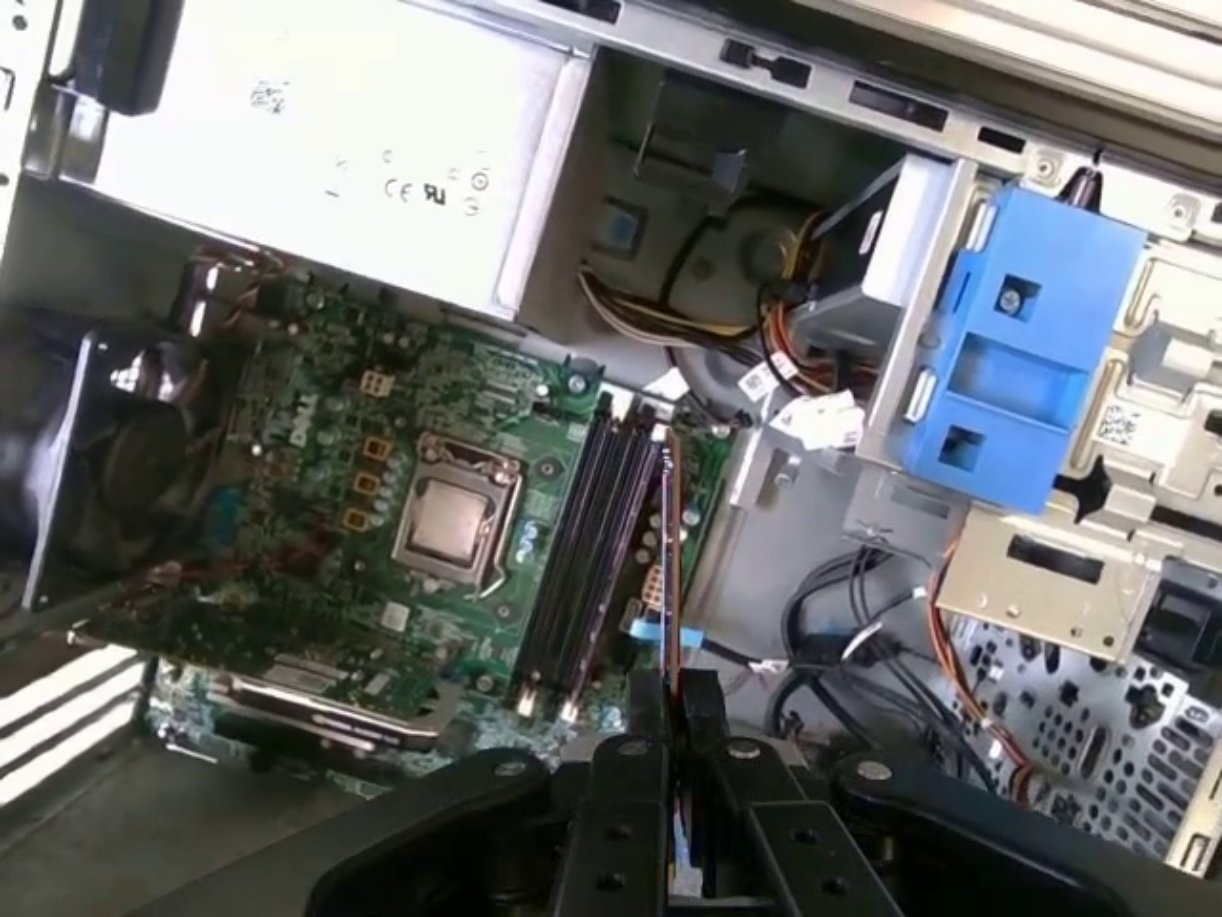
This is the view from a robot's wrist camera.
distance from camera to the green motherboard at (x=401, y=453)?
about 14.5 inches
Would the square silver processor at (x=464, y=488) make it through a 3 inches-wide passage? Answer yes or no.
yes
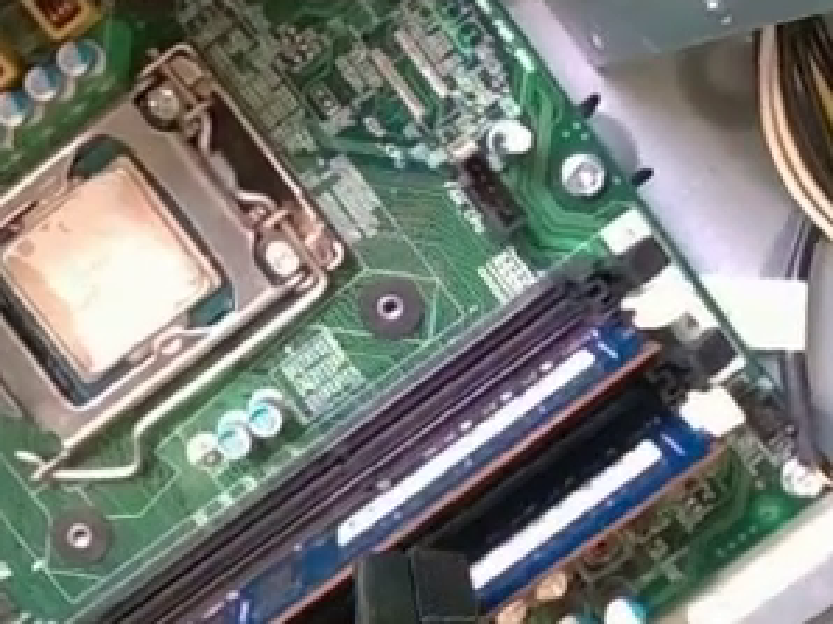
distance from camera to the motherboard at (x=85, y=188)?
about 8.0 inches
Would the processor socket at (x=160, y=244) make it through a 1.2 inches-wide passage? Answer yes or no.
no
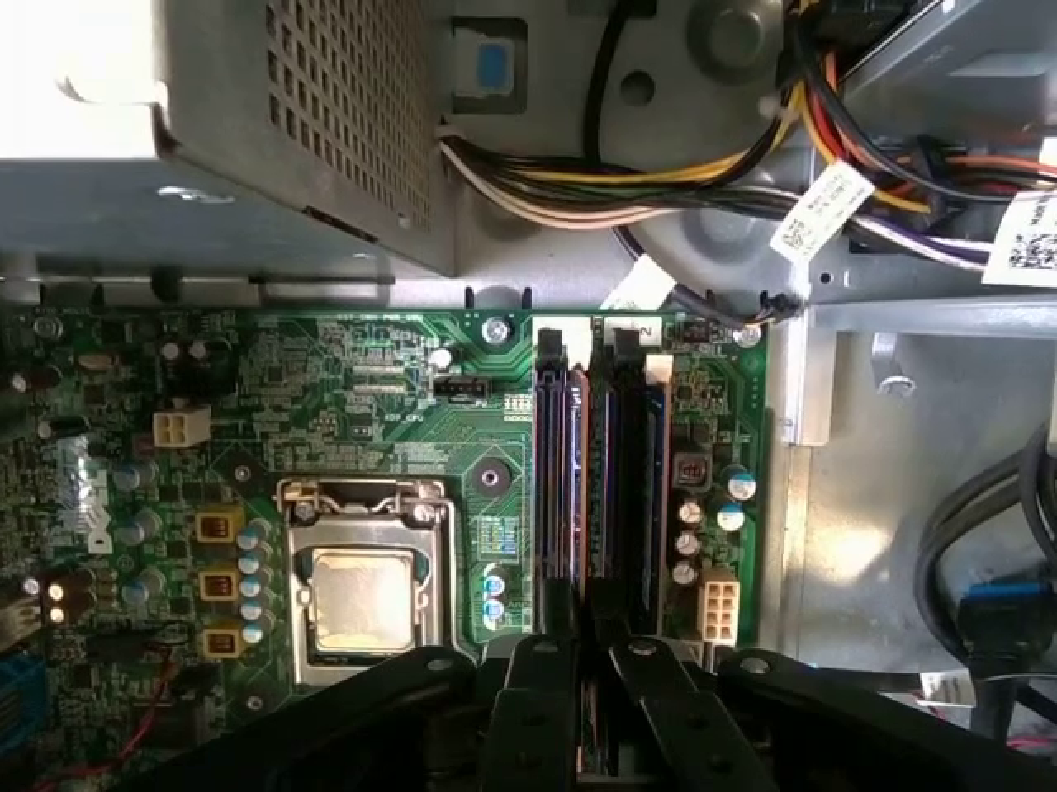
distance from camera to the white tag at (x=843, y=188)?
about 6.1 inches
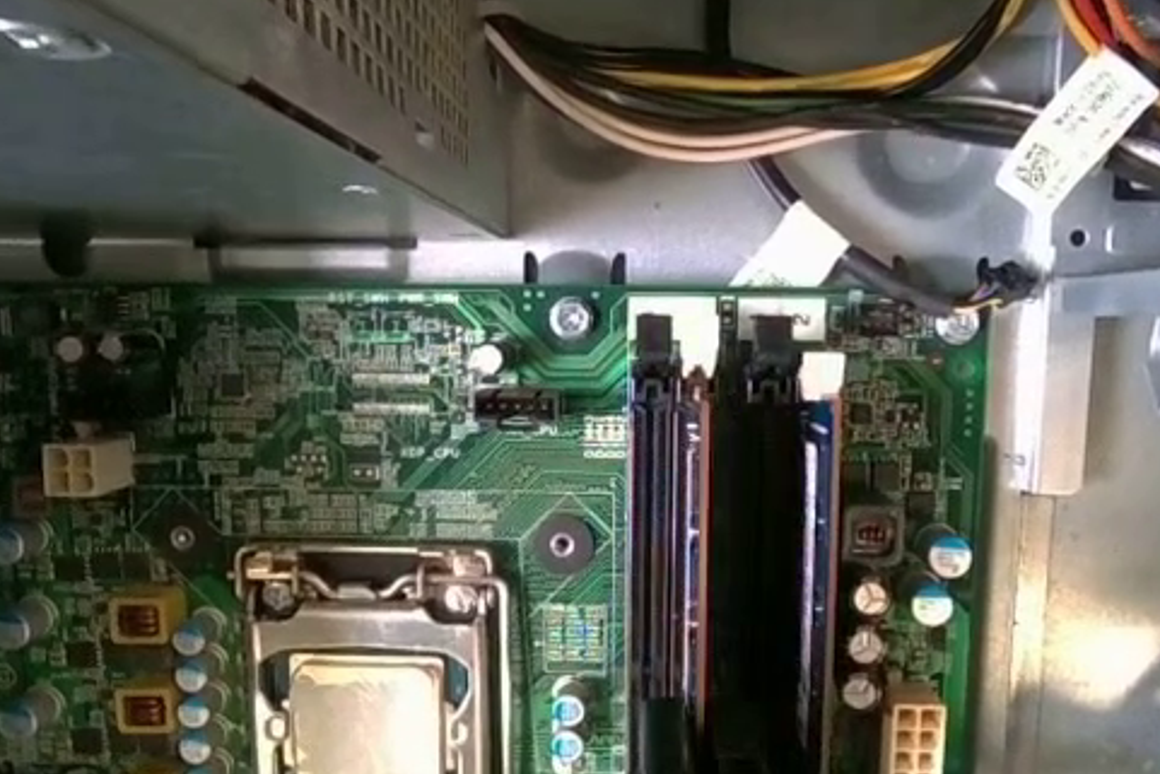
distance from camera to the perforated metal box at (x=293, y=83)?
about 2.8 inches
